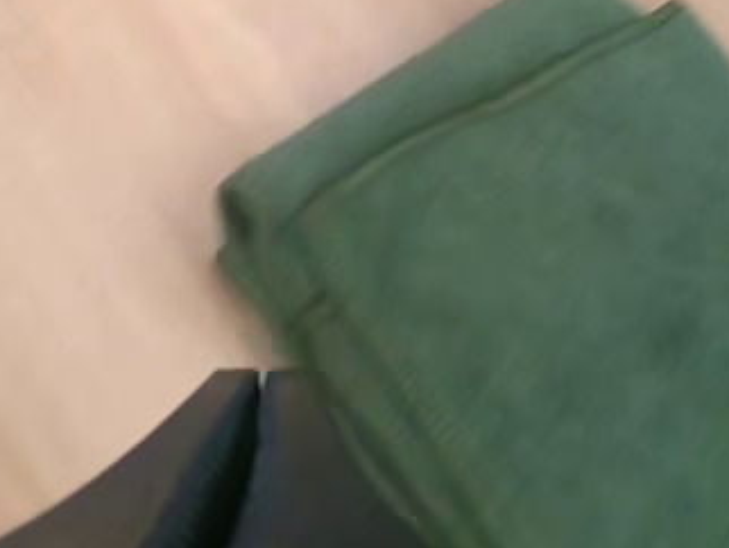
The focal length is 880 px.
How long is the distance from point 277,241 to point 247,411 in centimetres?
12.0

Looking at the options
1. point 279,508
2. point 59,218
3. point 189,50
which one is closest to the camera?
point 279,508

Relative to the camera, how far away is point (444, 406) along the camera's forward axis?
227 millimetres

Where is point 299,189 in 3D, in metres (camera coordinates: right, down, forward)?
(-0.017, -0.023, 0.234)

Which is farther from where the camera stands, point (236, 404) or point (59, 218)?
point (59, 218)

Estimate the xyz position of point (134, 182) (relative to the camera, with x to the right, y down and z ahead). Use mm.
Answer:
(-61, -25, 234)

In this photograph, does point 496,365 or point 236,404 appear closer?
point 236,404

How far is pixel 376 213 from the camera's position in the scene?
24.0cm

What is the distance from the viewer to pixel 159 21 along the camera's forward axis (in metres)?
0.250

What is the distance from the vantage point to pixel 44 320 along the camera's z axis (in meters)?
0.216

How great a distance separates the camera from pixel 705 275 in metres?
0.275

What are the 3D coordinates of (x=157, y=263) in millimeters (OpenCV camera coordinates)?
(-54, -3, 230)

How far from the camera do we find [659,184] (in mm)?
279

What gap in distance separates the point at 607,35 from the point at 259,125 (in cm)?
12.5

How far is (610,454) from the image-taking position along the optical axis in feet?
0.798

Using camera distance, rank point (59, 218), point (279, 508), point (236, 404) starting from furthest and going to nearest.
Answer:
point (59, 218), point (236, 404), point (279, 508)

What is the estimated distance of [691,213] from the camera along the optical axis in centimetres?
28.0

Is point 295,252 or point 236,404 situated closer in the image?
point 236,404

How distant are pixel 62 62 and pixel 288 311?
0.093 metres

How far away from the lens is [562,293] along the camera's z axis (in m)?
0.253

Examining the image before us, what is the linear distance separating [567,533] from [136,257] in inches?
5.14

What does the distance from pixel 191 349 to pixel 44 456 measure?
0.139 ft
